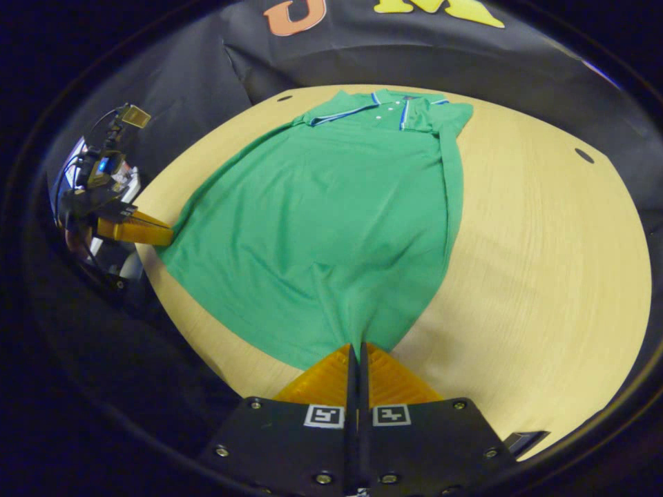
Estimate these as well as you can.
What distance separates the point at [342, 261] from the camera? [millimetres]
165 millimetres.

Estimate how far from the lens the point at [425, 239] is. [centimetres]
15.7 centimetres.

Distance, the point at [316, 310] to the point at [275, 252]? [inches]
2.7 inches.

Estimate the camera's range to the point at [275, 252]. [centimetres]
18.7 centimetres.

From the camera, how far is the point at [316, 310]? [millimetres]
152 millimetres.

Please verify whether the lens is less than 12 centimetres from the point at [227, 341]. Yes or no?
No.

